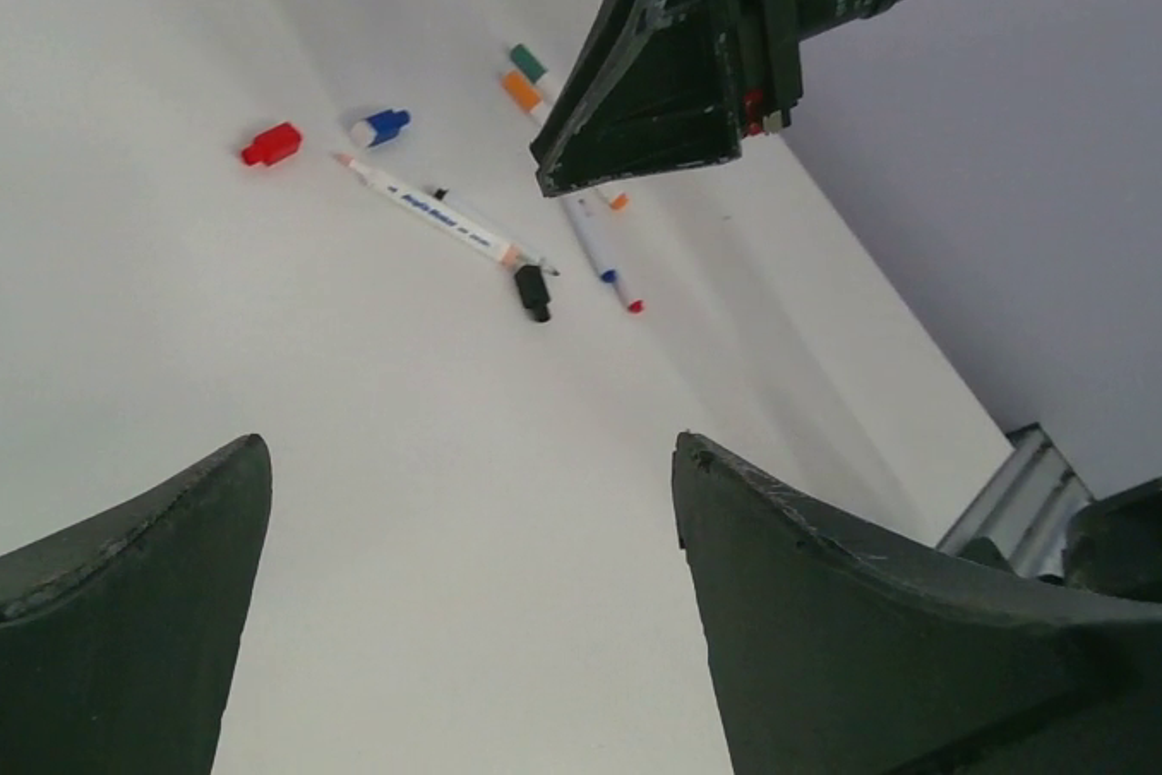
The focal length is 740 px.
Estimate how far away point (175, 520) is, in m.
0.103
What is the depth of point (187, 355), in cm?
30.5
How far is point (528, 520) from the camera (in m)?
0.349
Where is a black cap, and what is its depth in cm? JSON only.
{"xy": [532, 290], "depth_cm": 41.4}
